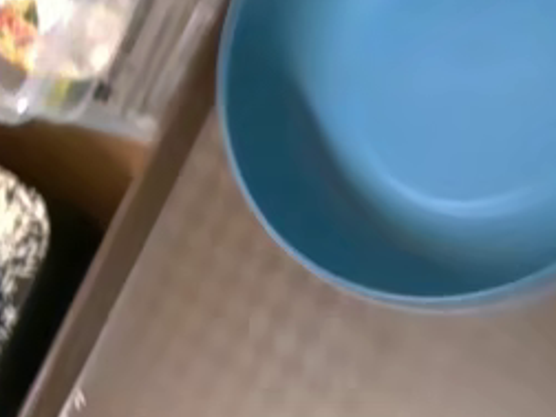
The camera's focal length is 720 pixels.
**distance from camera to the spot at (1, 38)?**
Depth: 45.4cm.

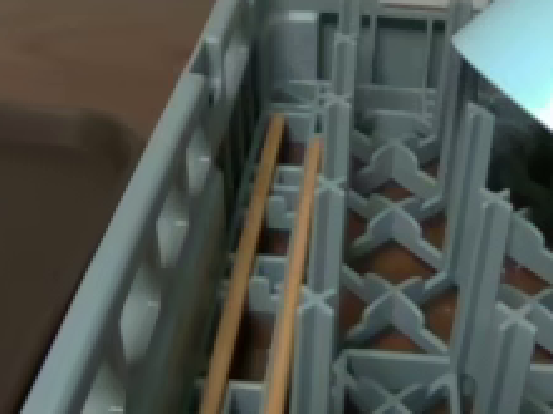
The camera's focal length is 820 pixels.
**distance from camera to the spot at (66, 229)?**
Depth: 38.5cm.

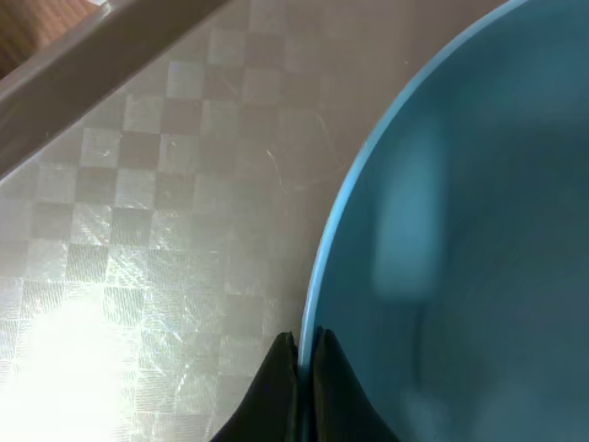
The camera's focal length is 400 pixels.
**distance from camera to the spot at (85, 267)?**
Depth: 12.5cm.

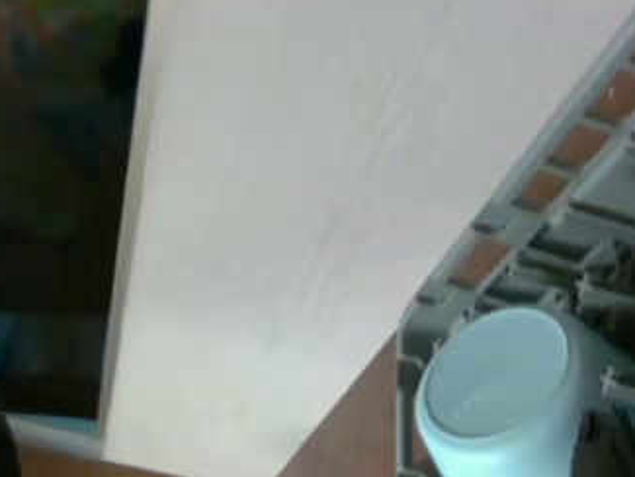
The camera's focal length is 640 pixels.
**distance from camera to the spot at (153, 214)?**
Depth: 71.7cm.

